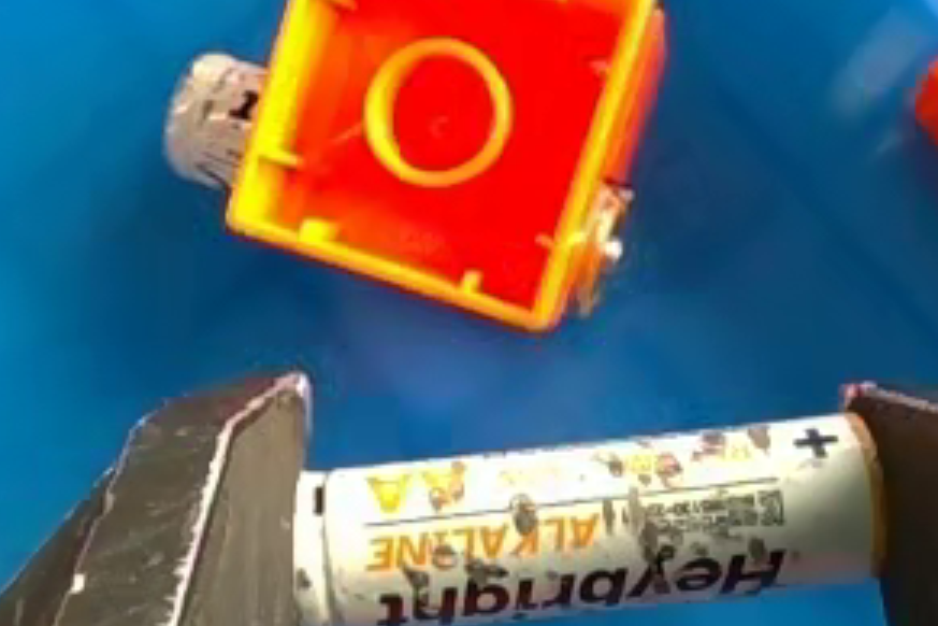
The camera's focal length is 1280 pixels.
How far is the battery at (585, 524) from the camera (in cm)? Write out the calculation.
True size ~ 1.3 cm
Endpoints: (577, 448), (595, 608)
Apparent size = sqrt((595 - 577)**2 + (608 - 448)**2) = 161 px
Depth = focal length * true size / apparent size = 1280 * 1.3 / 161 = 10.3 cm
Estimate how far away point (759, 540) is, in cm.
10.3
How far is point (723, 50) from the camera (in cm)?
16.3
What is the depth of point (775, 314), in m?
0.15
